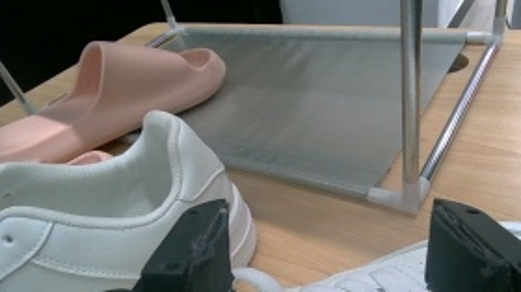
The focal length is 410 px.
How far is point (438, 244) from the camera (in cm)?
9.3
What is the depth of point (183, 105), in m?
0.426
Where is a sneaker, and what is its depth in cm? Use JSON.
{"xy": [51, 238], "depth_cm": 18.1}
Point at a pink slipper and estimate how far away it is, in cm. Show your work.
Pixel: (138, 80)
Edges: (80, 64), (112, 139)
Size in pixels = √((112 − 80)² + (139 − 64)²) = 82 px
Real size ≈ 8.1 cm
Distance from the camera = focal length × real size / size in pixels = 410 × 8.1 / 82 = 40.5 cm
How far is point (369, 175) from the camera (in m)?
0.304
